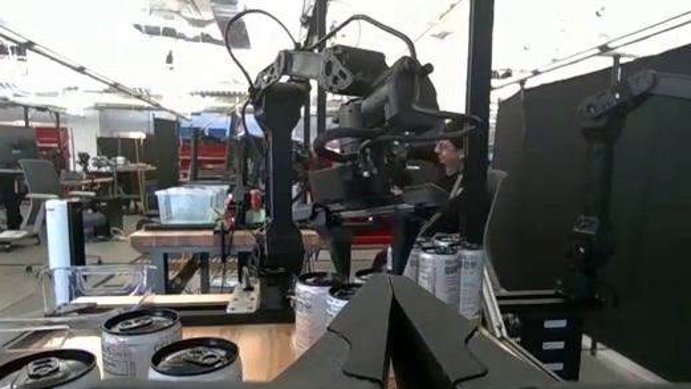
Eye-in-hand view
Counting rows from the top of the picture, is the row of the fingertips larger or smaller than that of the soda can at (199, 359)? smaller
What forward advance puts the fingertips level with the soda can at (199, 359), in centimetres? 13.5 centimetres
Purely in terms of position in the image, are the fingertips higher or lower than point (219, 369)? higher
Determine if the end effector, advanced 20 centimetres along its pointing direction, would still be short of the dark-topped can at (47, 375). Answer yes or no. no
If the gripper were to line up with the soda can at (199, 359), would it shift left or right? left
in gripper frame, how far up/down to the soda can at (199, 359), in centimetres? 12.5 centimetres down
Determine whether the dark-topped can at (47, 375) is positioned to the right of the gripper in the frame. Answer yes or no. no
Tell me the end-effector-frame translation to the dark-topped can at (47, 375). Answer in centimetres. 18.8 centimetres to the left, then 11.2 centimetres down, then 10.3 centimetres forward
